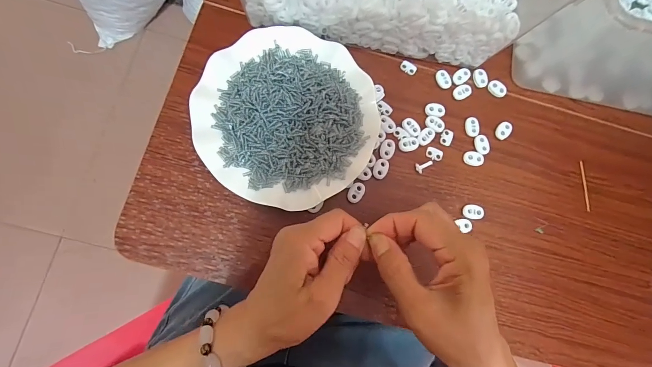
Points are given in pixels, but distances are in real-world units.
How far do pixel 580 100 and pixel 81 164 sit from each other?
1168 millimetres

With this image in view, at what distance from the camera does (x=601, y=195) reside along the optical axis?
366mm

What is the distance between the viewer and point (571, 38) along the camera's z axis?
384 mm

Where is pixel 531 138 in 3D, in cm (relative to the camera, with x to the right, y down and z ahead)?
(24.4, -5.3, 37.1)

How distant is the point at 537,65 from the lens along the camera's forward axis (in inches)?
14.85

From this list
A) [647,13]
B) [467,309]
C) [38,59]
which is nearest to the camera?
[467,309]

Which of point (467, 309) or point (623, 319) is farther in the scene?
point (623, 319)

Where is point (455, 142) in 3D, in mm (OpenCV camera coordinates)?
(148, -47, 357)

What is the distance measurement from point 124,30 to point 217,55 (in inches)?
28.80

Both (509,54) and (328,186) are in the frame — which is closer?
(328,186)

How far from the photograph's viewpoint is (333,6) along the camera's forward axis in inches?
12.20

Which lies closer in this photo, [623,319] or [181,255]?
[181,255]

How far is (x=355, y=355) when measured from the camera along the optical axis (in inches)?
17.03

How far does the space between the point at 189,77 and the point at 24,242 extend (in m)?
0.88

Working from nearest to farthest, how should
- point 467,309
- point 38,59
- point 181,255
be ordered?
point 467,309
point 181,255
point 38,59

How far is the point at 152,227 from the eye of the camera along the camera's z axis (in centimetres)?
31.1

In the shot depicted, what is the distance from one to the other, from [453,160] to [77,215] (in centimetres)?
105.7

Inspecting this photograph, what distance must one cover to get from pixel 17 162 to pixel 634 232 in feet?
4.05

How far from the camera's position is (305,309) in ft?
0.70

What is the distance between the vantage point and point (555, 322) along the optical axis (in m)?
0.34

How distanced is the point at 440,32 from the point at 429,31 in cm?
1.1

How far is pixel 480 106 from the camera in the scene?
1.200 ft

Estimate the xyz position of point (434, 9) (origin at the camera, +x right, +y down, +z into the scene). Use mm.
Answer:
(105, -167, 302)
